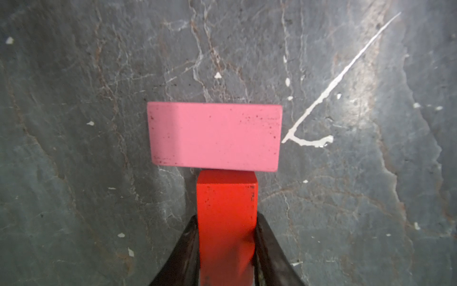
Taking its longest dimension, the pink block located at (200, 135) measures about 2 inches.
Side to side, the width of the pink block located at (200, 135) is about 1 inch.
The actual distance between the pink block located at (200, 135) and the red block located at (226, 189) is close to 1 inch.
